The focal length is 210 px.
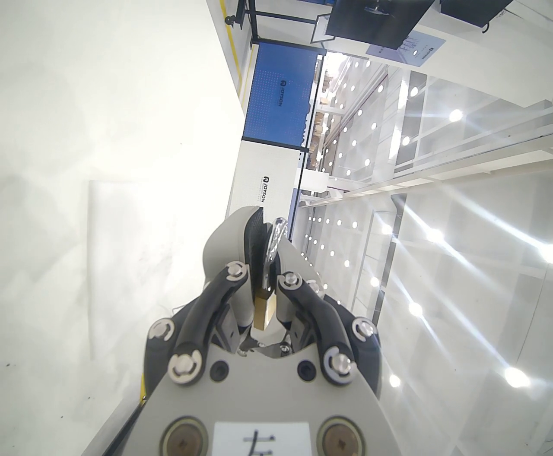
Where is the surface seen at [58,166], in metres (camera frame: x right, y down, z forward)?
(-0.152, -0.045, 0.139)

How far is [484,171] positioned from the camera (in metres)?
4.349

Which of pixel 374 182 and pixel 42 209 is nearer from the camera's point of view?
pixel 42 209

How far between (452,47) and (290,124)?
217.0cm

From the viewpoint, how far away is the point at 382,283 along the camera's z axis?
673.4cm

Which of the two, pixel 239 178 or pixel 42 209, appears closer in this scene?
pixel 42 209

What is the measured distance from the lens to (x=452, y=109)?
182.67 inches

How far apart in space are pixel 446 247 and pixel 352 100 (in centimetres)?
606.6

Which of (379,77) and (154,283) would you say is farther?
(379,77)

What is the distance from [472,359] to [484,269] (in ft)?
6.404

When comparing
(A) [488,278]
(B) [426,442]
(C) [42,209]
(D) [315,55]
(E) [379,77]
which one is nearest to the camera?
(C) [42,209]

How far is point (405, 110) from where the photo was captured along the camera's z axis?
6096 millimetres

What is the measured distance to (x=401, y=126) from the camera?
6280mm

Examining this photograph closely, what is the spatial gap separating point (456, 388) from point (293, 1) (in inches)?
299.79

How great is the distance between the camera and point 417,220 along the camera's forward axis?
19.317 ft

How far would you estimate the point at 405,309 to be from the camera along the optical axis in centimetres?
580.5

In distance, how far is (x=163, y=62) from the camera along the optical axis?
0.719 feet

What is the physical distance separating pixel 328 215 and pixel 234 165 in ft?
30.553

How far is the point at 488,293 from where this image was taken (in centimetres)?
399.6

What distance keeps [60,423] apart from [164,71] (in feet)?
1.278

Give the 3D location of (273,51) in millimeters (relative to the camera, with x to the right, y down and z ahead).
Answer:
(58, -2543, 2872)

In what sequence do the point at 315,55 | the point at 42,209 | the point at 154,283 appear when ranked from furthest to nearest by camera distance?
the point at 315,55 → the point at 154,283 → the point at 42,209

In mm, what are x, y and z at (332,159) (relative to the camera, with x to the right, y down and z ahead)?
(2647, -2895, 8649)
